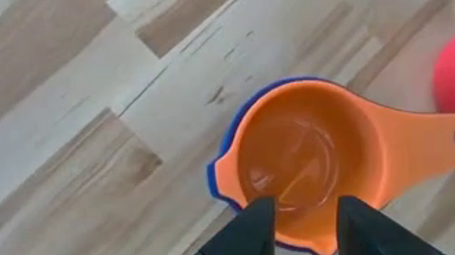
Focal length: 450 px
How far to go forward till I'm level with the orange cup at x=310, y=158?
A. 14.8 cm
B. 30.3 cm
A.
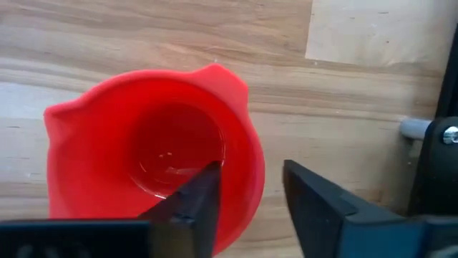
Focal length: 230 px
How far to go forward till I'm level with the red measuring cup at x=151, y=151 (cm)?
1.5 cm
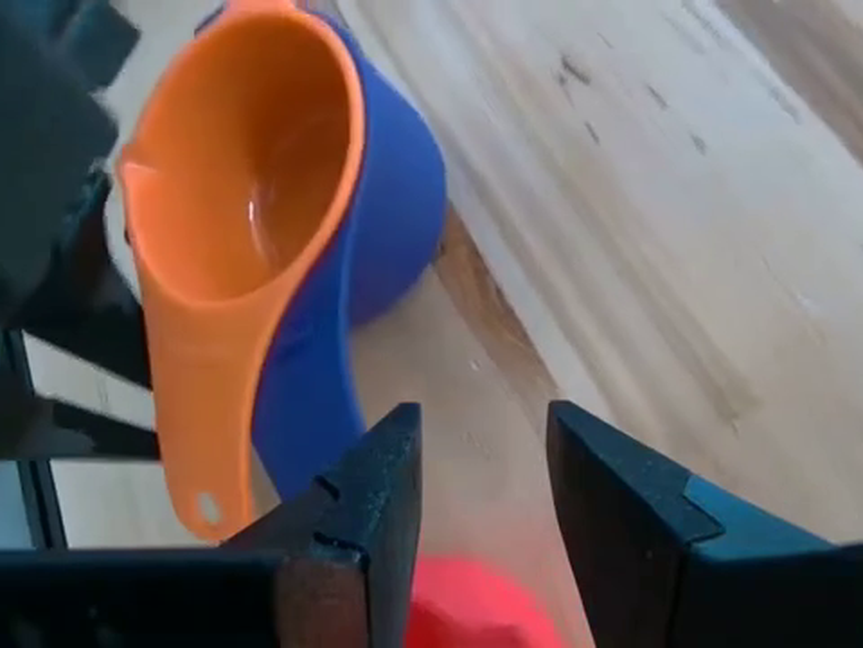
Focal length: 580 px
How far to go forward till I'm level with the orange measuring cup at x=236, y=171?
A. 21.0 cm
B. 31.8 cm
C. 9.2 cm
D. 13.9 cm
C.
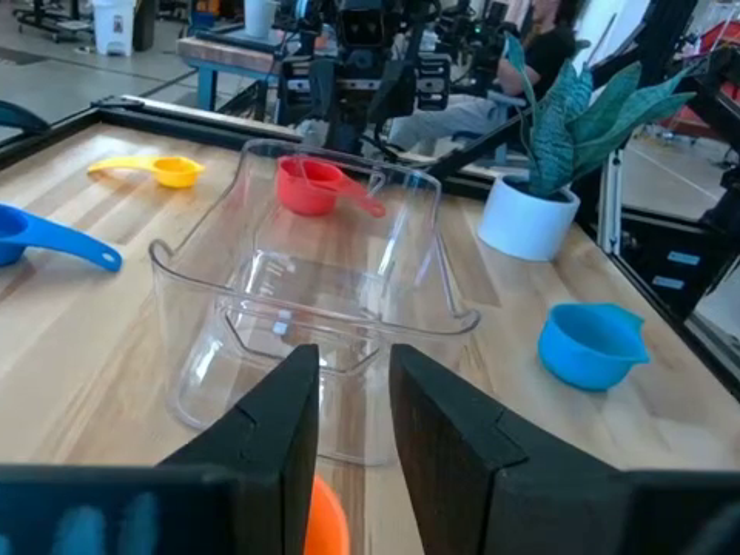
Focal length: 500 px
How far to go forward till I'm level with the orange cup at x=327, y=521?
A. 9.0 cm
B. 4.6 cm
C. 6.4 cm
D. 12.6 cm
C.
